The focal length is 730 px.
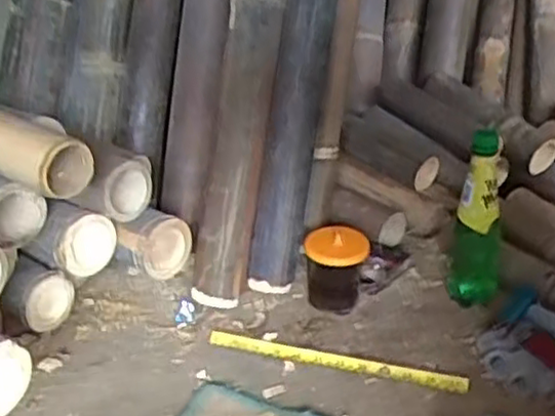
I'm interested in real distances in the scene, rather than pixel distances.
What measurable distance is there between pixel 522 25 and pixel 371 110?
272 millimetres

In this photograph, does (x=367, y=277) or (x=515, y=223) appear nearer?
(x=367, y=277)

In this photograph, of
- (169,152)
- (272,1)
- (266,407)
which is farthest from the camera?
(169,152)

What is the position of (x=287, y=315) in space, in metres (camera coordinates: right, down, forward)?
(0.013, 0.134, 0.913)

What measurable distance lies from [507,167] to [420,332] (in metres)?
0.33

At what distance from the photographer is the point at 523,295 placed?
0.88 m

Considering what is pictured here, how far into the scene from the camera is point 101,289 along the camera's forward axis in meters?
0.94

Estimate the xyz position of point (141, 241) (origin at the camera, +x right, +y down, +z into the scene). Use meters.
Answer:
(-0.155, 0.038, 0.823)

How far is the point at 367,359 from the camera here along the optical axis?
83.1cm

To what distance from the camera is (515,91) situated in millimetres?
1175

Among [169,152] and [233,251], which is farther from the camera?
[169,152]

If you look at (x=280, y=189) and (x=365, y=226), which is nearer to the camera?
(x=280, y=189)

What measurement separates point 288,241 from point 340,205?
14.2 cm

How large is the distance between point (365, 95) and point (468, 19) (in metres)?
0.21

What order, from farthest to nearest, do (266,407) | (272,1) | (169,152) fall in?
(169,152), (272,1), (266,407)

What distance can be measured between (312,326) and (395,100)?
0.51 meters

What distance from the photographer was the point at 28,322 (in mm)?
858

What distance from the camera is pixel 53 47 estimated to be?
3.579 ft

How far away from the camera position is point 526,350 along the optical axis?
0.80 metres

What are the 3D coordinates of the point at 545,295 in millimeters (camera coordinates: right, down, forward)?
(314, 103, 875)

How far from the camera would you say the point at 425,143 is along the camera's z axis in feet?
3.72

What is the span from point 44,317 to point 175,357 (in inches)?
6.69

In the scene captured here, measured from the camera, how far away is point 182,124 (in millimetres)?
973
